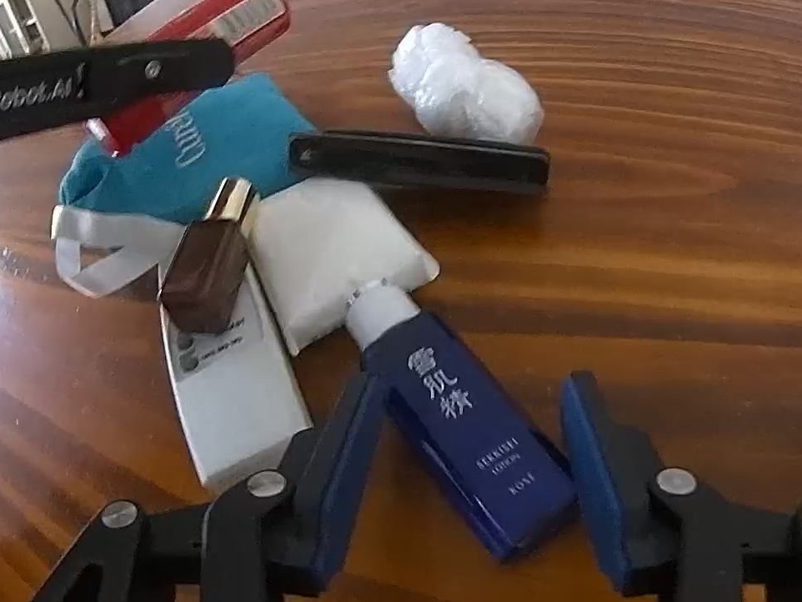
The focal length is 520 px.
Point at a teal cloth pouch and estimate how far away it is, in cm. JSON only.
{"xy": [204, 153], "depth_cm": 20.1}
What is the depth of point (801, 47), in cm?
27.3
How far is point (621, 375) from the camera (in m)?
0.143
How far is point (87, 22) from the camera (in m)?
2.088
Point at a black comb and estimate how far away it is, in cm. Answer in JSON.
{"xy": [421, 161], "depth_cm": 18.5}
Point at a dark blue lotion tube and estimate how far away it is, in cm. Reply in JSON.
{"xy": [471, 428], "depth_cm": 11.7}
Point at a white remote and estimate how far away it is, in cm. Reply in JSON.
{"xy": [238, 394], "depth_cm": 13.4}
